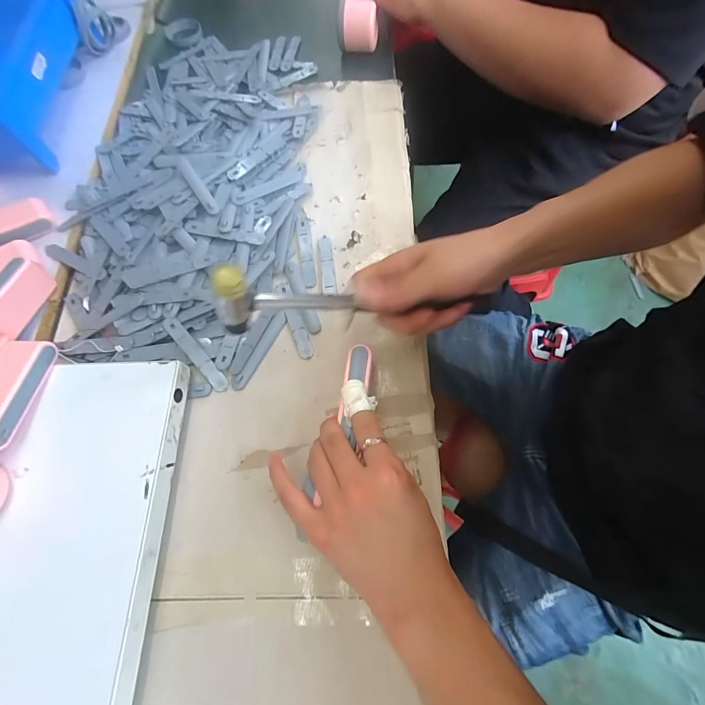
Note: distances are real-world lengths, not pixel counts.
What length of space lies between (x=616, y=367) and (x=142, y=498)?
1.508 ft

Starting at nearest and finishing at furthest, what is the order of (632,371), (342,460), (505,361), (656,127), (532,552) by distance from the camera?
(342,460)
(632,371)
(532,552)
(505,361)
(656,127)

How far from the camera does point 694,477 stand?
232 mm

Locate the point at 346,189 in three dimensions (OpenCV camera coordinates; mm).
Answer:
(-8, -208, 435)

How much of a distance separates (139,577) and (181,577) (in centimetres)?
3.5

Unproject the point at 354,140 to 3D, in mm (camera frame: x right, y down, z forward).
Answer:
(3, -287, 464)

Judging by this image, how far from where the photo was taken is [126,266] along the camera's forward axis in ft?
1.231

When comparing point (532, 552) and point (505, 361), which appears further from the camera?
point (505, 361)

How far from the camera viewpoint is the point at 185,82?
0.516 metres

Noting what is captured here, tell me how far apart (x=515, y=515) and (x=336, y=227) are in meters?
0.428

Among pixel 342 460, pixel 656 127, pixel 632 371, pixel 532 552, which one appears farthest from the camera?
pixel 656 127

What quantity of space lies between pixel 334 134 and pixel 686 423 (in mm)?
493

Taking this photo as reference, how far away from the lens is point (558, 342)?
46.7 centimetres

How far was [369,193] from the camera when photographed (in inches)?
16.93

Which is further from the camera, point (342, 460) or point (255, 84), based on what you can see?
point (255, 84)

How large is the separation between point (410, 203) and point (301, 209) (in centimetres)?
13.3

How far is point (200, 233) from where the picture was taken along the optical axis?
394 millimetres

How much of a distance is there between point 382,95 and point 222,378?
45.0cm

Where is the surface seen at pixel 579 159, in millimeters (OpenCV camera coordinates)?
(400, -340, 603)

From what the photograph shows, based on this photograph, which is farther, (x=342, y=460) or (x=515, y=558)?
(x=515, y=558)

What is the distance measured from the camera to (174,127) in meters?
0.458

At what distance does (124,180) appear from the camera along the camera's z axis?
0.428 m

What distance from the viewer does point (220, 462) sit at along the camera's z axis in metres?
0.326
